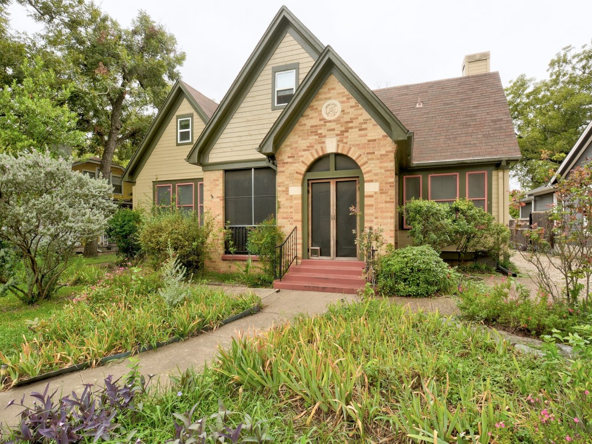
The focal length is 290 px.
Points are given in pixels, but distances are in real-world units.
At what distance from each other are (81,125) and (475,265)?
68.1ft

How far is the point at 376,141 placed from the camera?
7377mm

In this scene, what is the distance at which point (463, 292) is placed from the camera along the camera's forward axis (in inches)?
195

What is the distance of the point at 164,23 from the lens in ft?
60.8

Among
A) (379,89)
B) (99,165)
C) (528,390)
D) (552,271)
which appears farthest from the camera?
(99,165)

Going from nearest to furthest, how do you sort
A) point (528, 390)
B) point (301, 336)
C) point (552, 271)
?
point (528, 390), point (301, 336), point (552, 271)

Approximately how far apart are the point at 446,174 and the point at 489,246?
8.68 feet

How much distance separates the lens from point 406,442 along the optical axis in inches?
79.8

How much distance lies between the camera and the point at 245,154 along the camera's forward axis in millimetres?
9749

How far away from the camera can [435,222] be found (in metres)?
7.59

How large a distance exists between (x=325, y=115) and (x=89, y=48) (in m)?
16.4

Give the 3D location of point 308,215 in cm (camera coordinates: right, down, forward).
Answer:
(39, -18, 833)

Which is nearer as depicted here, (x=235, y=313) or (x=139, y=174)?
(x=235, y=313)

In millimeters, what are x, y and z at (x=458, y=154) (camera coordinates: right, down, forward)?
(5410, -2238, 9200)

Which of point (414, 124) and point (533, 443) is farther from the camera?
point (414, 124)

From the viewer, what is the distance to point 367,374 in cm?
271

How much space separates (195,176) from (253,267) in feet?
18.2

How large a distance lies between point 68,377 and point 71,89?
13.7 m

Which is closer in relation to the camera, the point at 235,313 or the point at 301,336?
the point at 301,336

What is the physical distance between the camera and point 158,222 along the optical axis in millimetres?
8909

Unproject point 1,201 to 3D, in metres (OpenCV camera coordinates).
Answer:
(-5.27, -0.38, 5.38)

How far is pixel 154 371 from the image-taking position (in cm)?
339

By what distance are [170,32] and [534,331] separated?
23.4 m
